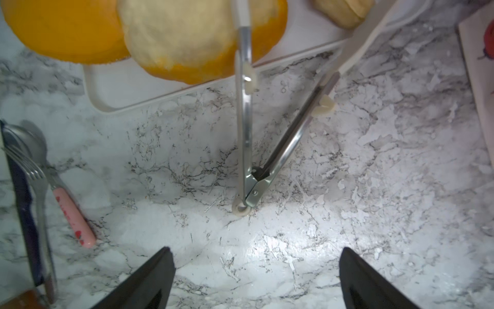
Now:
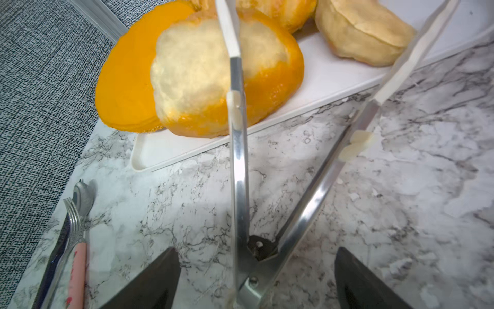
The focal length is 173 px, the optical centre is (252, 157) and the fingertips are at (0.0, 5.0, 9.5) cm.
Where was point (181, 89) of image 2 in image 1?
[177, 39]
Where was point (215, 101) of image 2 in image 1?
[215, 57]
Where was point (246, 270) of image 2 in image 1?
[250, 186]
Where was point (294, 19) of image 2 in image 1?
out of view
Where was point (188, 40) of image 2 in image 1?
out of view
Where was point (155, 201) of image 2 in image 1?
[139, 143]
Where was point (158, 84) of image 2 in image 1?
[139, 23]
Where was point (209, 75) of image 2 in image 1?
[208, 28]
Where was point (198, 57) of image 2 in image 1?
[195, 5]
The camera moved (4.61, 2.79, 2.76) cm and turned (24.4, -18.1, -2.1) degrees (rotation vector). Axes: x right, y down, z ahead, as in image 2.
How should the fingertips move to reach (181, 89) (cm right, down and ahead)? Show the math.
Match in image 1: (177, 39)
Lens distortion: small
Without the rotation = (177, 39) rotated by (-24.4, 18.1, 2.1) degrees = (245, 130)
Disparity in x = 245 - 181 = 64 px
Pixels from centre = 245 - 252 = -7 px
Depth = (focal length · move right - pixels from centre · move ahead) / disparity = (173 · 4.61 - (-7) · 2.76) / 64 = (797.53 - (-19.32)) / 64 = 816.85 / 64 = 12.8 cm
Right of the camera ≈ -5.3 cm
Down from the camera ≈ -4.7 cm
From the fingertips = (right, down, depth) - fingertips = (-5.3, -4.7, 12.8) - (0.0, 5.0, 9.5) = (-5.3, -9.7, 3.3) cm
Would closing now pinch that exact spot? no
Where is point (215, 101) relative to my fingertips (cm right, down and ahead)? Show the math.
Match in image 1: (215, 57)
Lens distortion: small
Without the rotation = (215, 57) rotated by (-24.4, 18.1, 2.1) degrees = (274, 141)
Disparity in x = 274 - 215 = 59 px
Pixels from centre = 274 - 252 = 22 px
Depth = (focal length · move right - pixels from centre · move ahead) / disparity = (173 · 4.61 - 22 · 2.76) / 59 = (797.53 - 60.72) / 59 = 736.81 / 59 = 12.5 cm
Right of the camera ≈ -2.6 cm
Down from the camera ≈ -3.8 cm
From the fingertips = (right, down, depth) - fingertips = (-2.6, -3.8, 12.5) - (0.0, 5.0, 9.5) = (-2.6, -8.8, 3.0) cm
Would closing now pinch that exact spot? no
